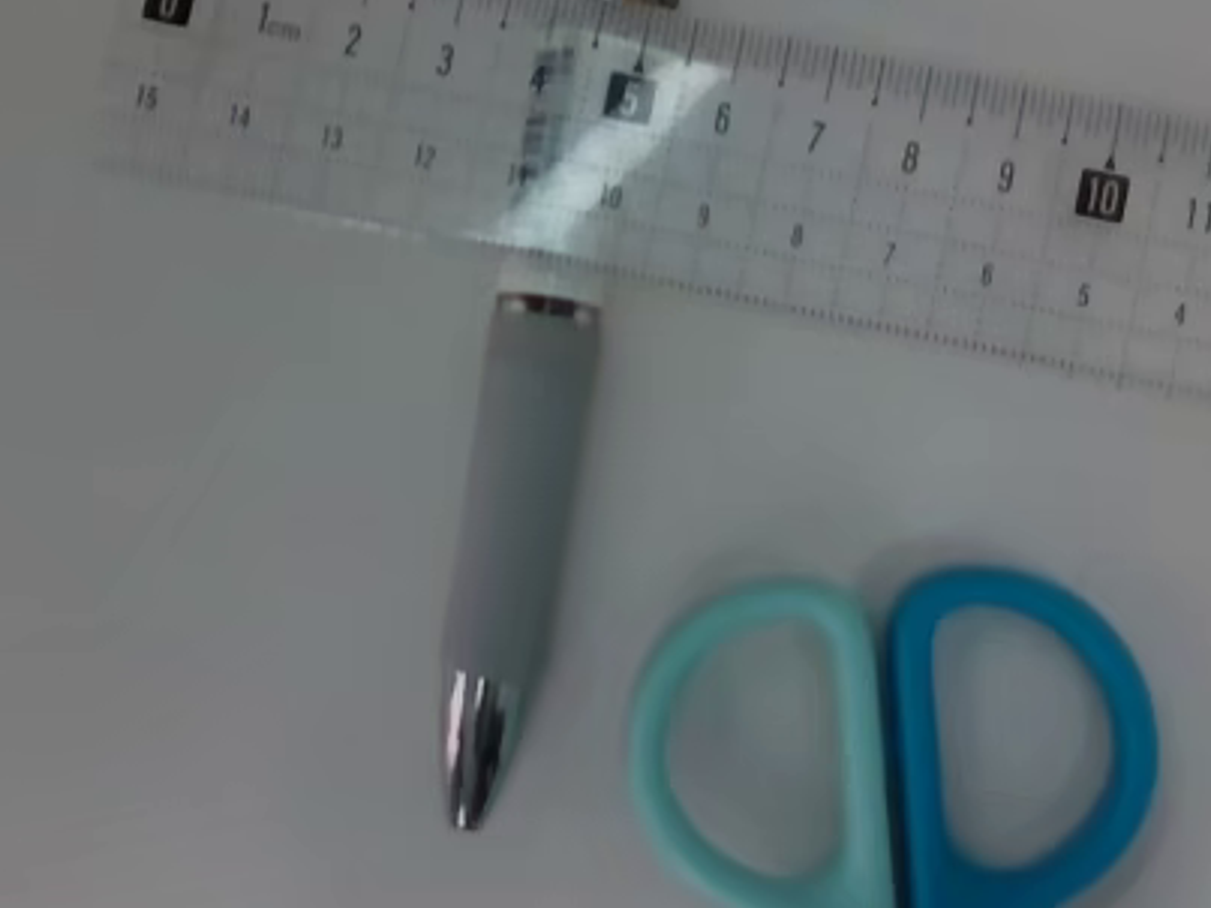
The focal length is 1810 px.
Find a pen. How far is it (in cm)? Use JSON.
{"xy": [524, 506], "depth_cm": 19.5}
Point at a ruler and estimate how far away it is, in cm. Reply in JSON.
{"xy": [809, 187], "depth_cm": 19.6}
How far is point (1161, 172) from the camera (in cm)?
19.3
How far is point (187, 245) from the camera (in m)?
0.204
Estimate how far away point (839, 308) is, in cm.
19.5
